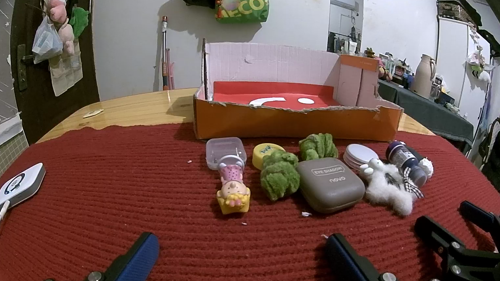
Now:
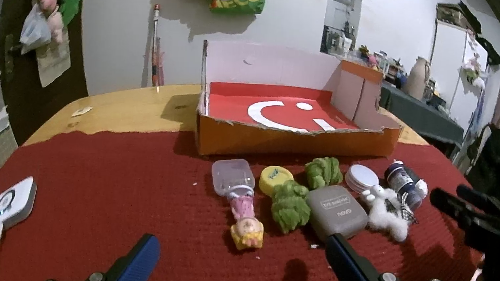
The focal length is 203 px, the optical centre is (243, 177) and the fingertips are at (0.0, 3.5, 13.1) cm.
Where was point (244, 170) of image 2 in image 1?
[236, 145]
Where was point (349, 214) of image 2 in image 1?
[343, 181]
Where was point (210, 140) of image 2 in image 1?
[205, 123]
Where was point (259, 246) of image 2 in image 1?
[244, 210]
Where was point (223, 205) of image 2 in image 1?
[214, 177]
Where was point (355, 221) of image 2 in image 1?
[350, 188]
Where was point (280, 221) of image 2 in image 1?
[267, 187]
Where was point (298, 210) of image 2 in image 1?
[286, 174]
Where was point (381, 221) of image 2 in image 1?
[381, 192]
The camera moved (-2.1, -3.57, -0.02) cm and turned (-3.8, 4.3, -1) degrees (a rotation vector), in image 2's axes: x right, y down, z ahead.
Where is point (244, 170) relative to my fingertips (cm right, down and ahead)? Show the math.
Same point in image 1: (236, 145)
Lens distortion: small
With the camera's turn undone = (236, 145) rotated by (3.8, -4.3, 1) degrees = (221, 131)
Disparity in y = 131 − 170 = -39 px
Pixels from centre = 131 − 177 = -46 px
Depth = (focal length × move down − pixels from centre × move ahead) ÷ disparity = (203 × (-3.57) − (-46) × (-0.02)) ÷ (-39) = (-724.71 − 0.92) ÷ (-39) = -725.63 ÷ (-39) = 18.6 cm
Right of the camera = (x − centre x) × depth ÷ focal length = (244 − 243) × 18.6 ÷ 203 = 0.1 cm
Down from the camera = (y − centre y) × depth ÷ focal length = (170 − 177) × 18.6 ÷ 203 = -0.6 cm
From the fingertips = (right, down, depth) − fingertips = (0.1, -0.6, 18.6) − (0.0, 3.5, 13.1) = (0.1, -4.1, 5.5) cm
If I closed now, would that point be between the fingertips? no
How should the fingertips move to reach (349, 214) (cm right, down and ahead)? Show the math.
Same point in image 1: (343, 181)
Lens distortion: too large to triangulate
Depth ≈ 14.9 cm
Right of the camera ≈ 8.8 cm
Down from the camera ≈ 3.0 cm
From the fingertips = (right, down, depth) − fingertips = (8.8, 3.0, 14.9) − (0.0, 3.5, 13.1) = (8.8, -0.5, 1.8) cm
If I closed now, would that point be between the fingertips? no
